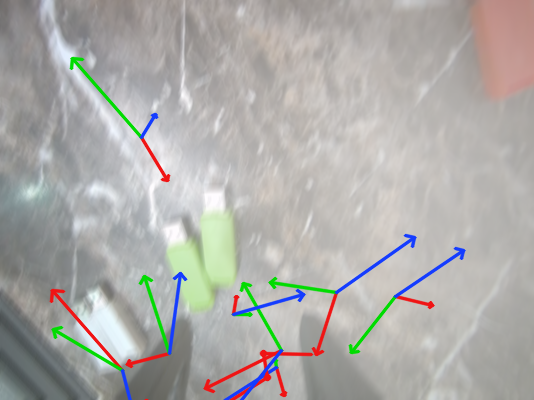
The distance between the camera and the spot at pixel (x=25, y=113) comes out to twelve centimetres.
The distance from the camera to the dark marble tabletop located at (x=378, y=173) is twelve centimetres.
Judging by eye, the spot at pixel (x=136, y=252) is fourteen centimetres from the camera.
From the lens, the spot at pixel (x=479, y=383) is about fifteen centimetres away.
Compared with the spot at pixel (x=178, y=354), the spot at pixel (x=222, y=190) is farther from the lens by four centimetres.
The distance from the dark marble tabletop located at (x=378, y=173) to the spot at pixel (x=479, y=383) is fifteen centimetres.
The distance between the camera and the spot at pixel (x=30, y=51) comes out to eleven centimetres.
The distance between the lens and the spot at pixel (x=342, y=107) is eleven centimetres.
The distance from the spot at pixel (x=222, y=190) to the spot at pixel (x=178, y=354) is seven centimetres.
